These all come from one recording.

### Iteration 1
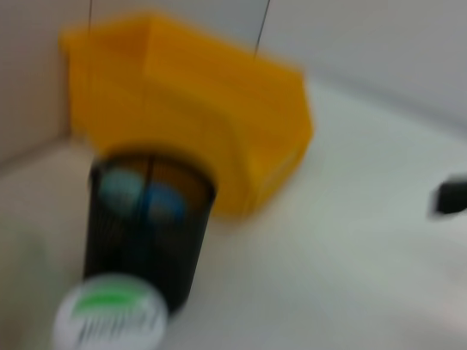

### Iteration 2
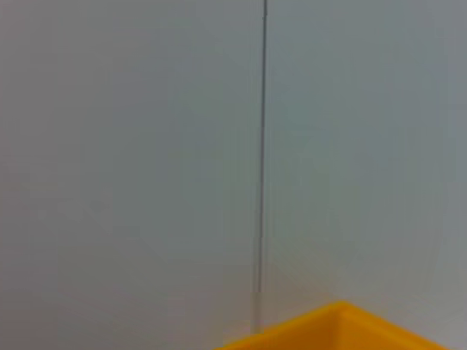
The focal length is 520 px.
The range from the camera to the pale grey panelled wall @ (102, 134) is 0.302 m.
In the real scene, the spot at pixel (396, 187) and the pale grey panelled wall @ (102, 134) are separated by 0.283 m, point to point.
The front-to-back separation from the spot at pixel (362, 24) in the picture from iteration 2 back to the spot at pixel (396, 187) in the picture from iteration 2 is 0.062 m.
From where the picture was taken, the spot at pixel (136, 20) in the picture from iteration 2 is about 0.303 m away.
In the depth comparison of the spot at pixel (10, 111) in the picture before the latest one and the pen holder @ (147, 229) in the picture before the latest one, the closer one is the pen holder @ (147, 229) in the picture before the latest one.
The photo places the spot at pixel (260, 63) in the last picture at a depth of 0.362 m.
